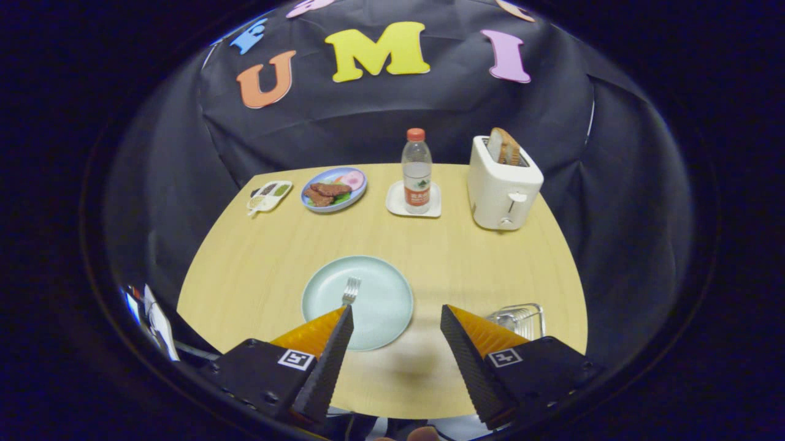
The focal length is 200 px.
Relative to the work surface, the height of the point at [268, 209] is 1.7cm.
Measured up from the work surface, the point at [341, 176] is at 1.9cm.
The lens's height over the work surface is 35.6cm.
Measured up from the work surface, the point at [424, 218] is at 0.0cm.
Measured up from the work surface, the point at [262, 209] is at 1.8cm.
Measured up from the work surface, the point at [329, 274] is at 1.7cm.
